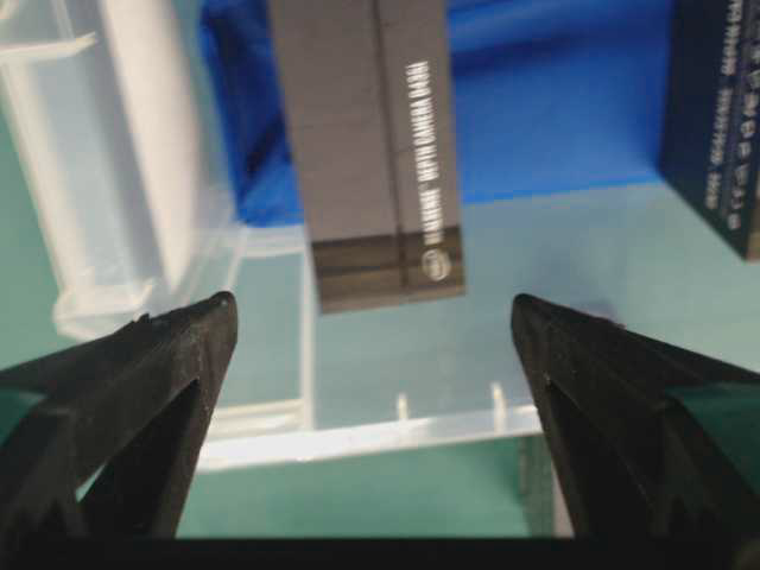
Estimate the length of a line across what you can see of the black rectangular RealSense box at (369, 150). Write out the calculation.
Physical span ~ 5.2 cm
Endpoints: (293, 157), (454, 143)
Apparent span = sqrt((454 - 293)**2 + (157 - 143)**2) = 162 px
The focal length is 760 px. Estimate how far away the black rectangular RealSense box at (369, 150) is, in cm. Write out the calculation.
Distance from the camera = focal length * physical span / apparent span = 760 * 5.2 / 162 = 24.4 cm
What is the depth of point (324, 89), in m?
0.233
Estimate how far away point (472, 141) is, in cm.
33.3
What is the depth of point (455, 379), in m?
0.259
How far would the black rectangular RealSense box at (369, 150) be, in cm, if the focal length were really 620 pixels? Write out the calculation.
Distance from the camera = focal length * physical span / apparent span = 620 * 5.2 / 162 = 19.9 cm
